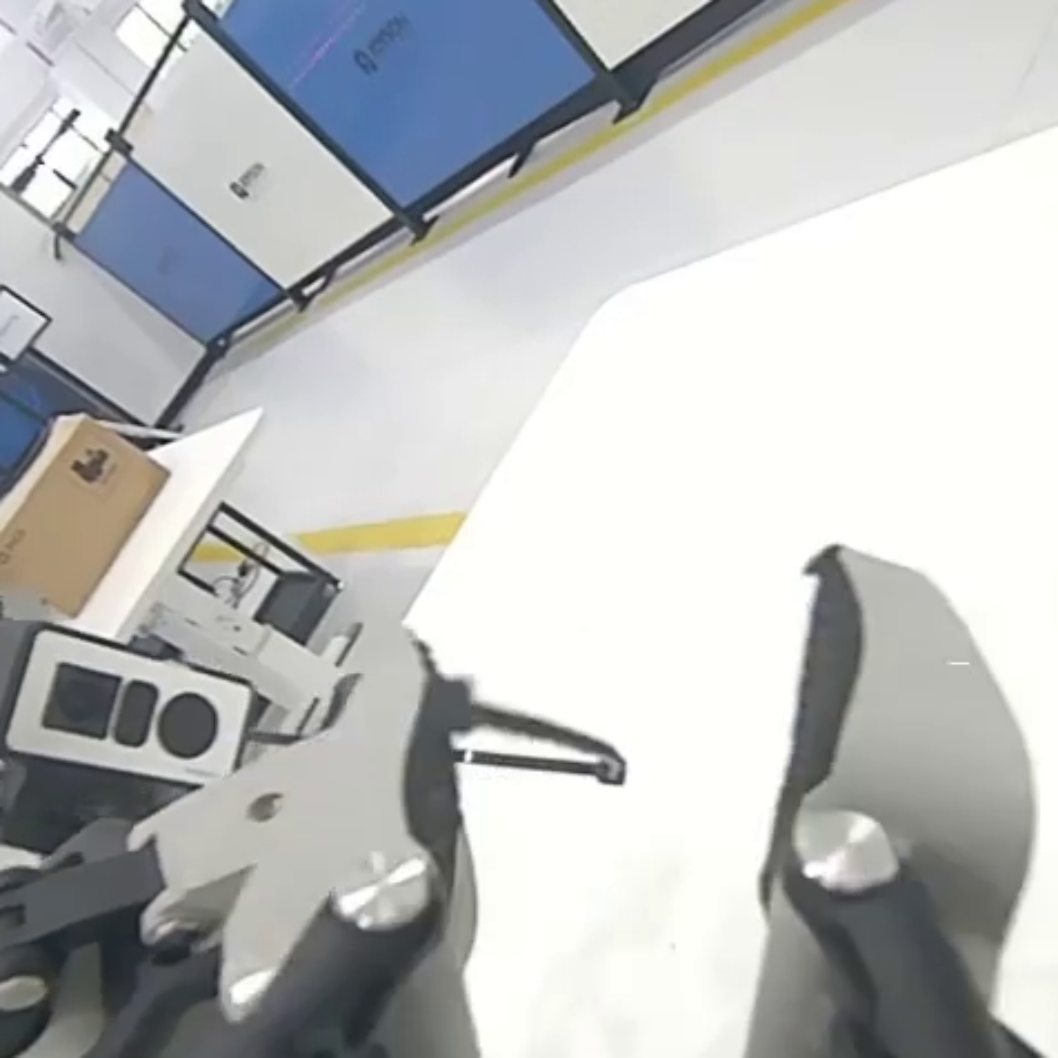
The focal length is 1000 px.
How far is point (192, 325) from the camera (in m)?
4.995
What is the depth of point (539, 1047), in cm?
36.0
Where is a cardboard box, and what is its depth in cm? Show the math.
Location: (85, 492)
Endpoints: (7, 597), (121, 435)
Size in the image = sqrt((121 - 7)^2 + (597 - 435)^2) = 198 px
Physical size: about 31.0 cm
Depth = focal length * physical size / size in the image = 1000 * 31.0 / 198 = 156.6 cm
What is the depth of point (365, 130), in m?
3.585
